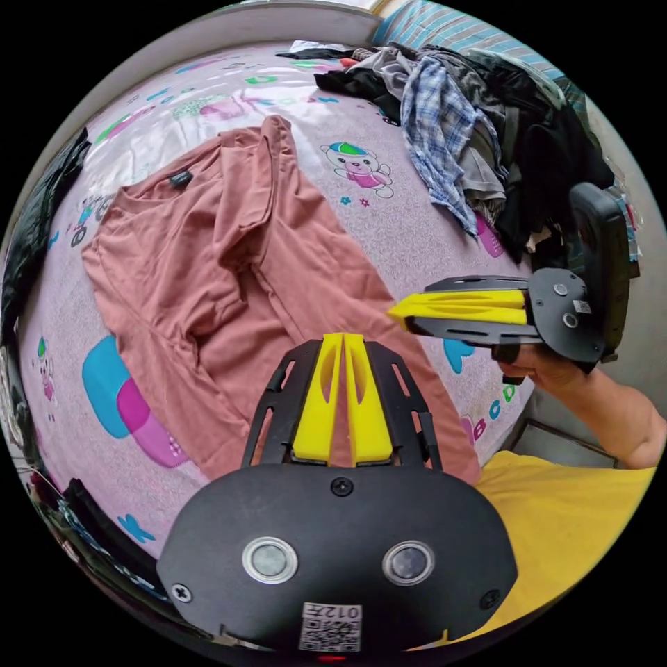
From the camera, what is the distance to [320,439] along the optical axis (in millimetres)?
66

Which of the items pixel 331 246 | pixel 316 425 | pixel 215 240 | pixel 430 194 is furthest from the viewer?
pixel 430 194

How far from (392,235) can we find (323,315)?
0.528 feet

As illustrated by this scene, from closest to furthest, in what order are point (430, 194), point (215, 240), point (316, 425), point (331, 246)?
point (316, 425), point (215, 240), point (331, 246), point (430, 194)

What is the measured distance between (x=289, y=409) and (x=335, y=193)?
0.28 metres

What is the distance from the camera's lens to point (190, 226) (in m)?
0.16

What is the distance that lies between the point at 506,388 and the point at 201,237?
0.60 metres

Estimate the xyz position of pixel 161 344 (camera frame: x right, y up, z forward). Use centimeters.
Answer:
(-19.0, -0.5, 16.1)

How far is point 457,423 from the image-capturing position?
10.56 inches

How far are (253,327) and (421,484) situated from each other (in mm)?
191

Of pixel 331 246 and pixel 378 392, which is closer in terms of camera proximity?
pixel 378 392

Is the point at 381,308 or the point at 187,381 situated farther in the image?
the point at 381,308

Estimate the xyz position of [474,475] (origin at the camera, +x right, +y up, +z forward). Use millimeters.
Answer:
(284, -279, 280)

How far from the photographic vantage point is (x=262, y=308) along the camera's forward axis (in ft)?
0.64

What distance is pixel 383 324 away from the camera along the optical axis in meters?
0.24

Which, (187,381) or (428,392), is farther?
(428,392)

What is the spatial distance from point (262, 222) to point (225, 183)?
0.08 metres

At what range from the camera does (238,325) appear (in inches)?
7.39

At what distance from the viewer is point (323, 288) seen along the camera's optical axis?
217 mm

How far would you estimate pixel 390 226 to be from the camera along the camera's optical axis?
25.4cm

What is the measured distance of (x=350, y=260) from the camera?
226 mm

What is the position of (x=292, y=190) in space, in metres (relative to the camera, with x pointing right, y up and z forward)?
(-0.057, 0.193, 0.203)

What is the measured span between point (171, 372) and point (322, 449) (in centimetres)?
20.4
